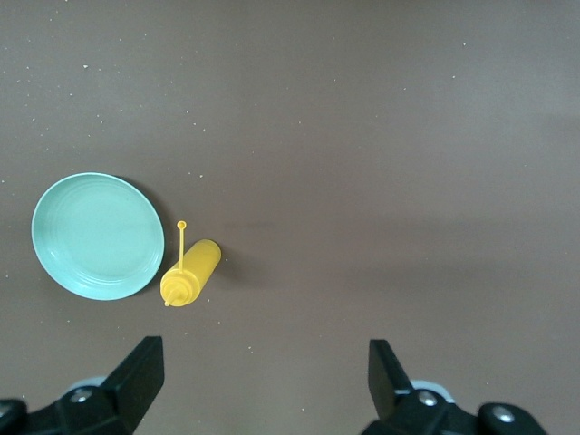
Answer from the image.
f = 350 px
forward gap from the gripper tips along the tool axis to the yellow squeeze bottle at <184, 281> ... 24.4cm.
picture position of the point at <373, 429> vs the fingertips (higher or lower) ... Lower.
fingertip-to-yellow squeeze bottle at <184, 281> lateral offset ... 11.3cm to the left.
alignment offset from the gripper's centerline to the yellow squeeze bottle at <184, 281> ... 11.3cm to the left, 4.1cm down.
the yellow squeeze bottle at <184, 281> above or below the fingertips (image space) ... Above.
